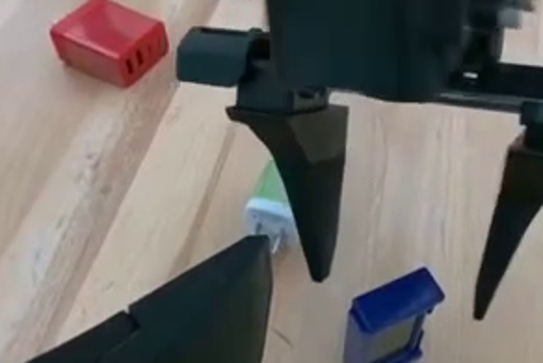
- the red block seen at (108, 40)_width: 6.4 centimeters
